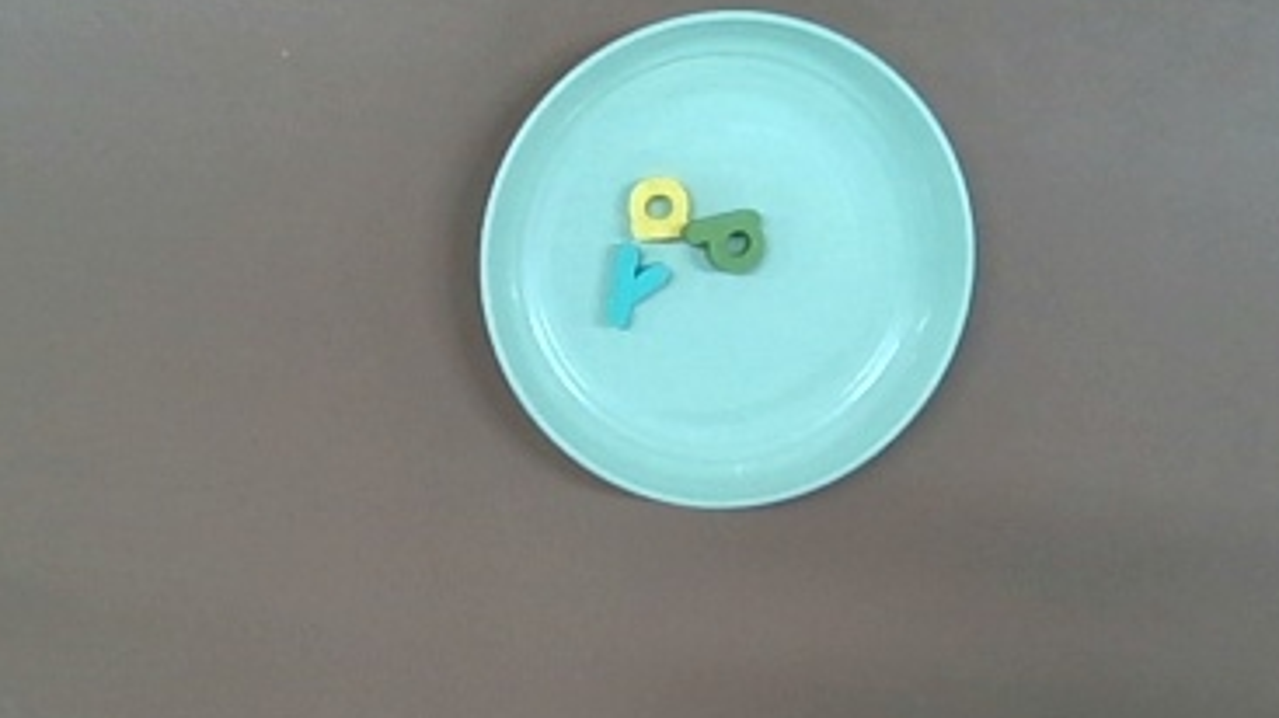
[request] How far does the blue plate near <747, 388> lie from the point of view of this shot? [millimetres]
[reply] 574 mm
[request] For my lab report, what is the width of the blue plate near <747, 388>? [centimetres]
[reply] 19.8 cm
